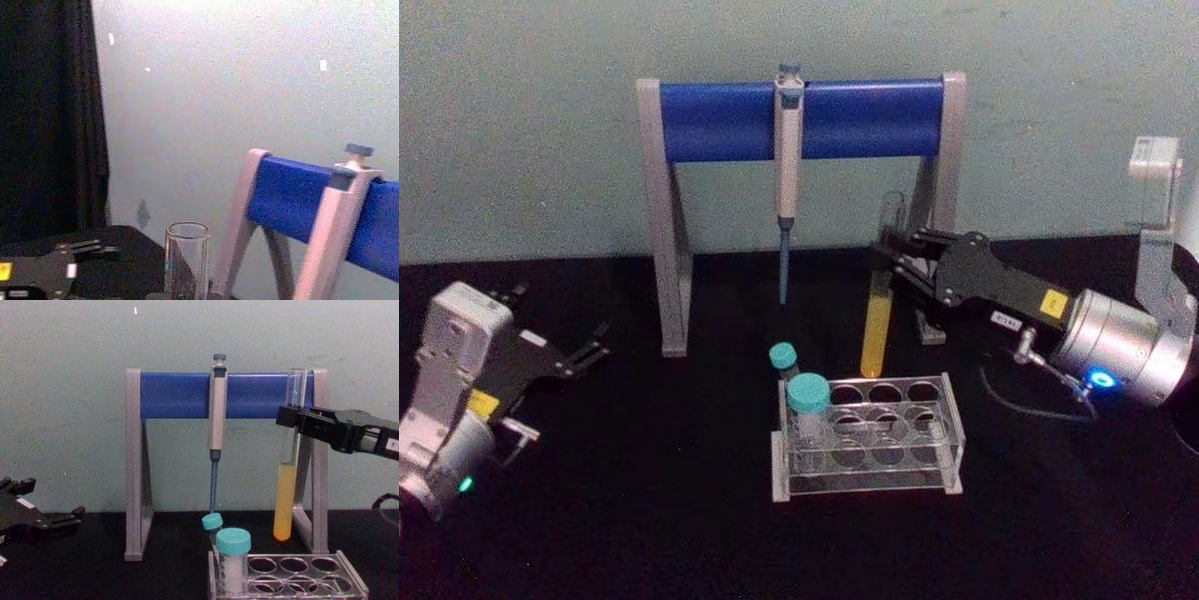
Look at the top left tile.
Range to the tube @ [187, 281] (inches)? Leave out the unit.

5.4

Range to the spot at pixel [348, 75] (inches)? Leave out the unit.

17.7

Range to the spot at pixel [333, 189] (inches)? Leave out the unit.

11.8

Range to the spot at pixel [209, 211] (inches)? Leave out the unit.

27.3

